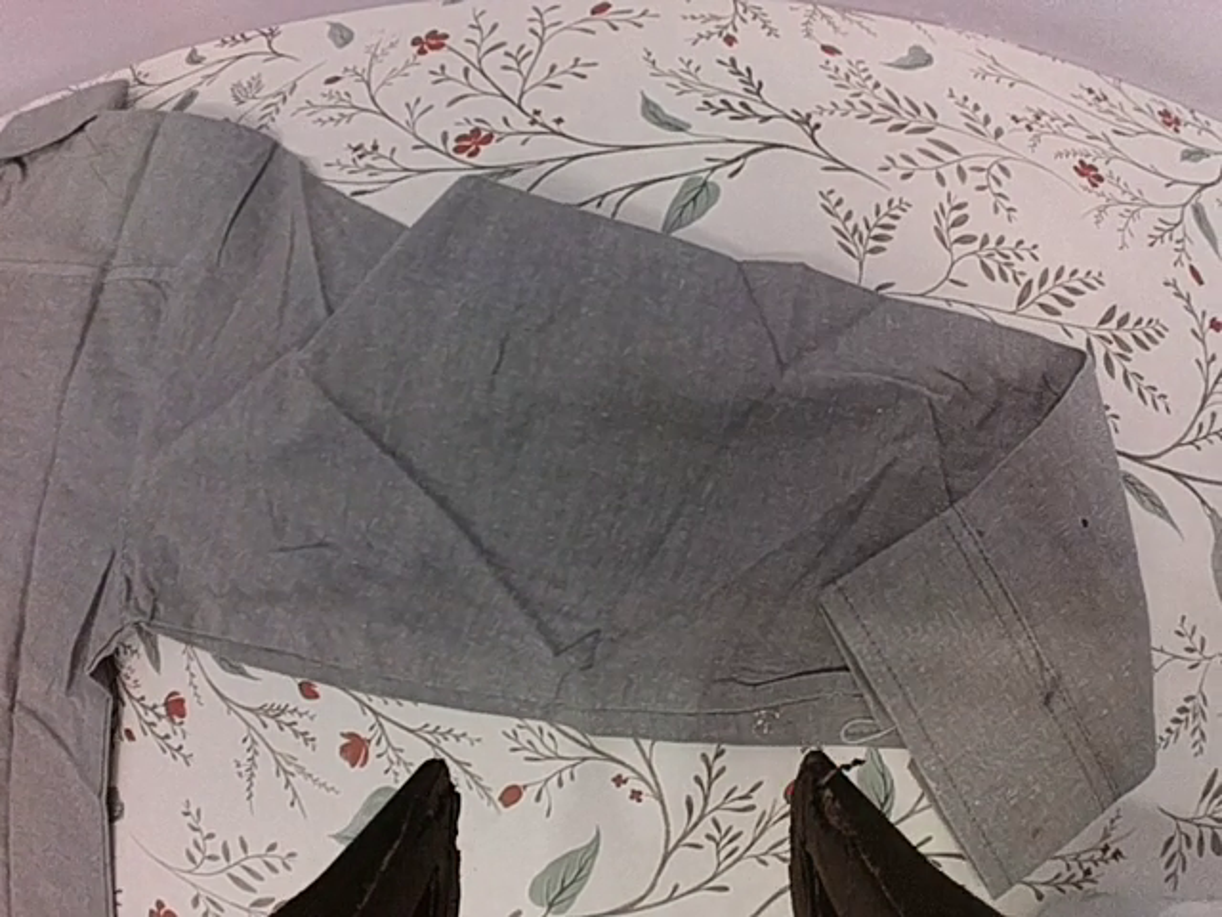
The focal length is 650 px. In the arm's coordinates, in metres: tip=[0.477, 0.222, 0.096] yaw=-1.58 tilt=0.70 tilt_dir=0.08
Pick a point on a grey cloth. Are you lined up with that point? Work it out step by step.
Grey cloth: pixel (524, 457)
Going straight down, the gripper lands at: (646, 714)
Error right in the image ≈ -0.035 m
Error up in the image ≈ 0.078 m
Image right, in the arm's axes = (cos(yaw), sin(yaw)) = (cos(-1.58), sin(-1.58)) = (-0.009, -1.000)
Image up, in the arm's axes = (-sin(yaw), cos(yaw)) = (1.000, -0.009)
Move = error right × image right + error up × image up = -0.035 × (-0.009, -1.000) + 0.078 × (1.000, -0.009) = (0.078, 0.034) m
New position = tip + move = (0.477, 0.222) + (0.078, 0.034) = (0.555, 0.256) m
Length of the move = √(0.078² + 0.034²) = 0.085 m
Lined up (within 0.02 m)? 0.085 ≥ 0.02, so no
